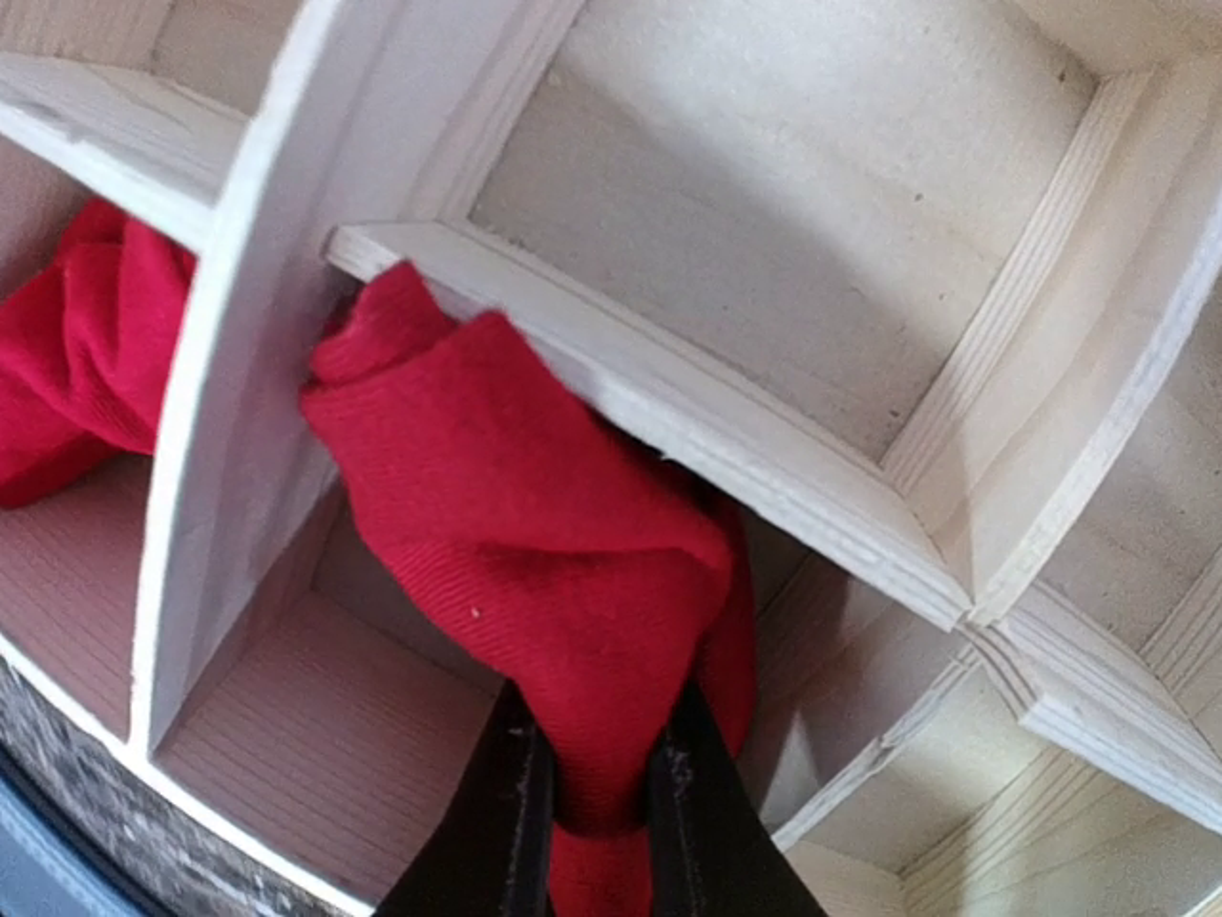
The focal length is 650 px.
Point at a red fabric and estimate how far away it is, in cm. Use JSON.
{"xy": [583, 564], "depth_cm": 6.0}
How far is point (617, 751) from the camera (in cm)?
6.1
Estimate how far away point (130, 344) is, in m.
0.063
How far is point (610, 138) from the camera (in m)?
0.081
